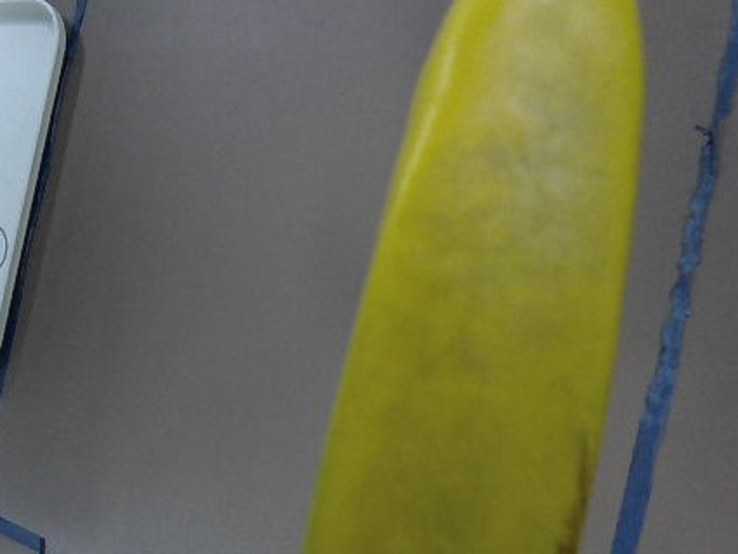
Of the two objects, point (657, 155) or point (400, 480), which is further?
point (657, 155)

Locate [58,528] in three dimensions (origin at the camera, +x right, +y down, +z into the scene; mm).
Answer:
(-191, 155, 476)

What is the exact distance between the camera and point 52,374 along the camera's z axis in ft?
1.630

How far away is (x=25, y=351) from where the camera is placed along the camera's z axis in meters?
0.511

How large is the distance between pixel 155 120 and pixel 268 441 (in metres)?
0.210

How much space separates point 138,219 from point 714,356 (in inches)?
12.75

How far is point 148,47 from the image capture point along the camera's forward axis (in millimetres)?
498

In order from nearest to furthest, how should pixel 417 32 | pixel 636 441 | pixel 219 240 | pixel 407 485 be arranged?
pixel 407 485, pixel 636 441, pixel 417 32, pixel 219 240

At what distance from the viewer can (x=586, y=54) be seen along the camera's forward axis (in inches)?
5.14

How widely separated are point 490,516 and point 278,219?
0.333 metres

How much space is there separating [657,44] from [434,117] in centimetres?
26.8

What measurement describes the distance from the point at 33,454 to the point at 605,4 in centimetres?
46.7

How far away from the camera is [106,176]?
500 millimetres

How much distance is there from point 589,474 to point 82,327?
1.400ft

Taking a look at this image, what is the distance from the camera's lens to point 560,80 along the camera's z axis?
0.420ft

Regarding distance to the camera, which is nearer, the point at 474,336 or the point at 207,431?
the point at 474,336

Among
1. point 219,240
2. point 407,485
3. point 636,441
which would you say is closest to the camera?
point 407,485

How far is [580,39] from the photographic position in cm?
13.1

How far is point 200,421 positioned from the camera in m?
0.440

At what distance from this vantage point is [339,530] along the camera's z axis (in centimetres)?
12.0

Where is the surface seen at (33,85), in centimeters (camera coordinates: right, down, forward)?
(-22.9, -13.1, 54.1)

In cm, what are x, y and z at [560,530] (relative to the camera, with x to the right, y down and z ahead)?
(2.8, 3.7, 11.8)

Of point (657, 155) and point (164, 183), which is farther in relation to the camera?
point (164, 183)
